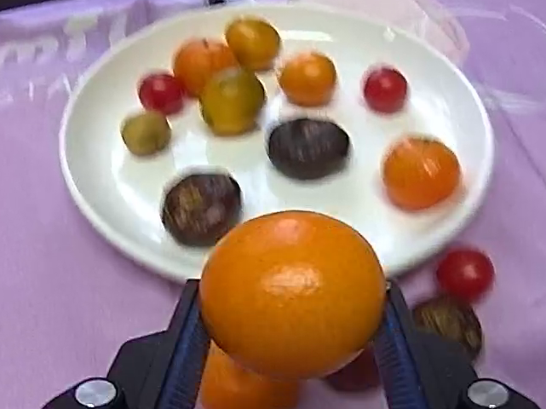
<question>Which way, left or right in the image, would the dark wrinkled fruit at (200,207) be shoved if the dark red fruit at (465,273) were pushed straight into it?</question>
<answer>left</answer>
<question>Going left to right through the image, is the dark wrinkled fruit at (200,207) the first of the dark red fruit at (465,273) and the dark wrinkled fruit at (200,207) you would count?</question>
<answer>yes</answer>
